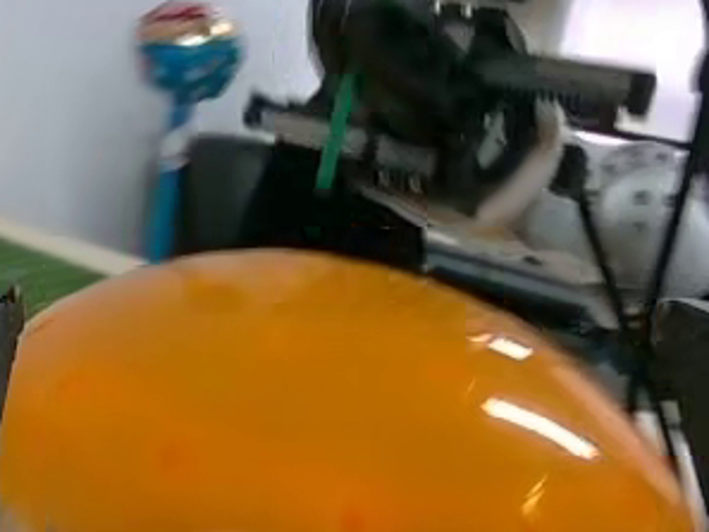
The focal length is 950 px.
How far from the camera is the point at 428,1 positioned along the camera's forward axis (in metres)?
0.28

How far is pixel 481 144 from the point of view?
0.968 ft

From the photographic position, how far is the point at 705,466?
9.9 centimetres

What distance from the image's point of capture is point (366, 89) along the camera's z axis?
0.28 meters

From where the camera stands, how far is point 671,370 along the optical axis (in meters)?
0.11
